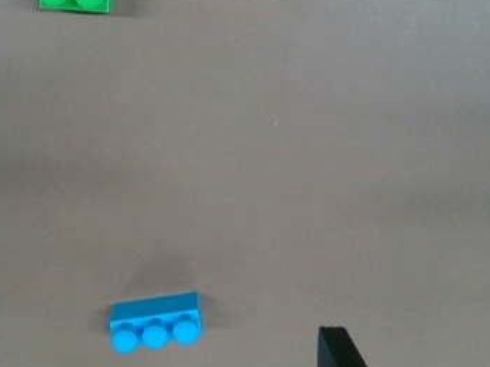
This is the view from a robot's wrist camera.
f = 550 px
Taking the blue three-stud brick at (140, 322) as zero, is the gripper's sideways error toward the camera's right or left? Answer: right
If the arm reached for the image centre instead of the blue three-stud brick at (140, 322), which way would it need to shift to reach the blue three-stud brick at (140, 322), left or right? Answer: left
